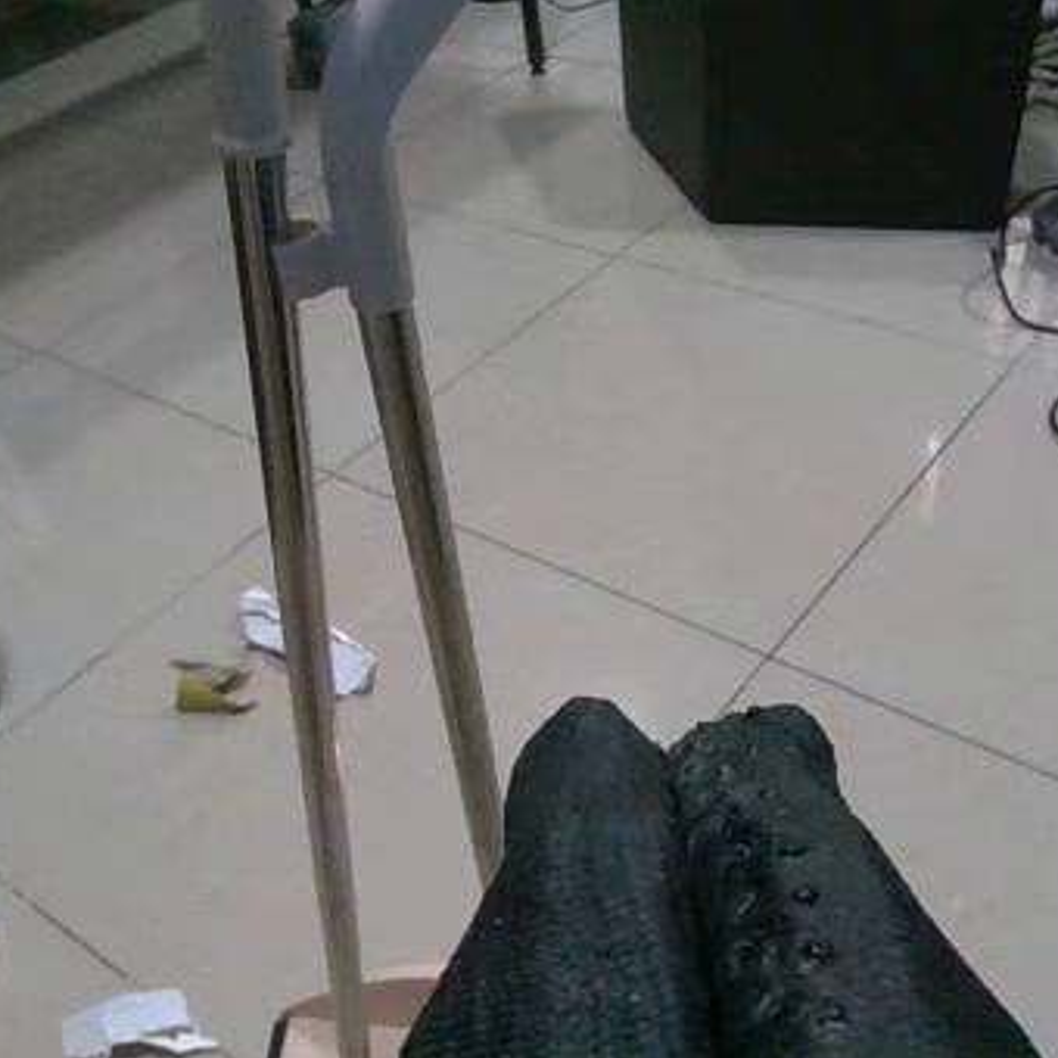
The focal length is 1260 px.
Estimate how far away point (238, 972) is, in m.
0.908
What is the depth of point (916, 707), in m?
1.015
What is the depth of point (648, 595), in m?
1.137
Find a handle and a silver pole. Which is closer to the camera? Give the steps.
Handle: at (266, 104), depth ≈ 31.0 cm
Silver pole: at (390, 337), depth ≈ 38.8 cm
Comparison: 31.0 < 38.8
Closer to the camera: handle
